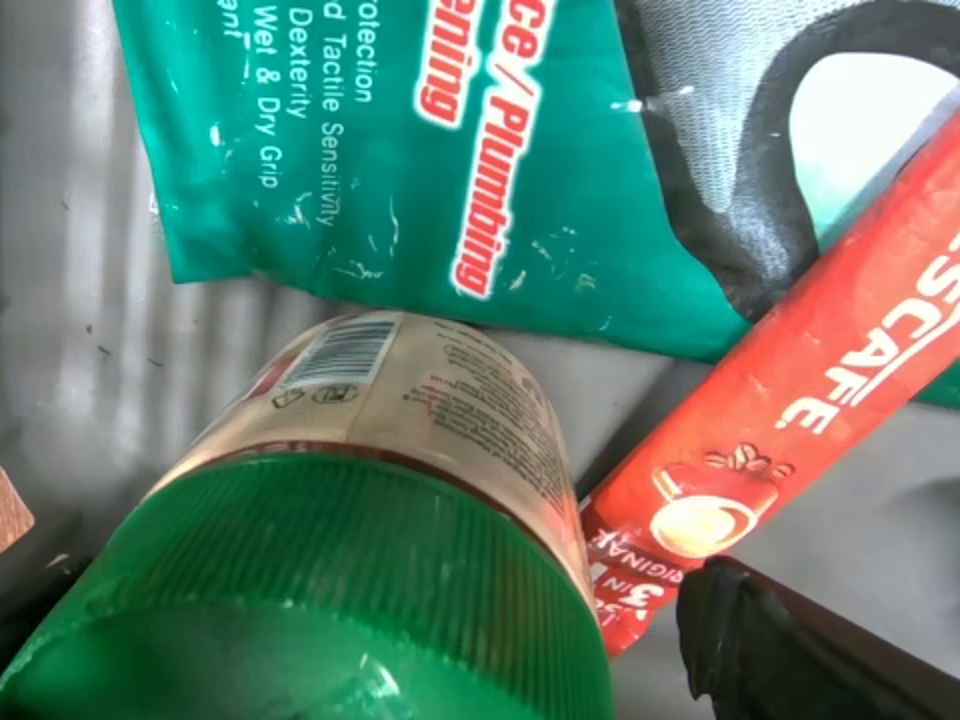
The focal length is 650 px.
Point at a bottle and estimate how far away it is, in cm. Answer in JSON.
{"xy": [337, 577], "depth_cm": 5.5}
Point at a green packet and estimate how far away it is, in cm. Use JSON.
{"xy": [511, 163], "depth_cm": 9.7}
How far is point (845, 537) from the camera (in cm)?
13.1
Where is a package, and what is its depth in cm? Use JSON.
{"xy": [929, 273], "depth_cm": 9.0}
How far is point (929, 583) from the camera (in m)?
0.131
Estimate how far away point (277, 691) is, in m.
0.055
